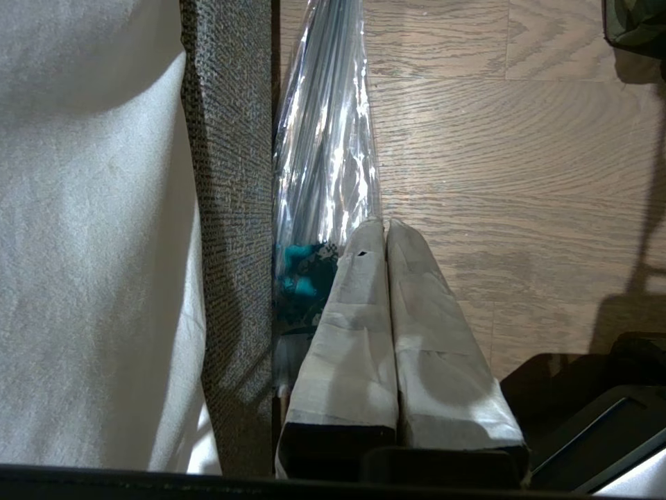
Operator: When you look at this picture and think about how far things are from the camera, which would you say is nearer, pixel (182, 326) or pixel (605, 21)?
Robot: Pixel (182, 326)
Operator: Measure pixel (70, 446) to pixel (580, 430), straight line. Measure in m.
Robot: About 0.382 m
Operator: i need the depth for pixel (70, 446)
Measure in m.
Robot: About 0.114 m
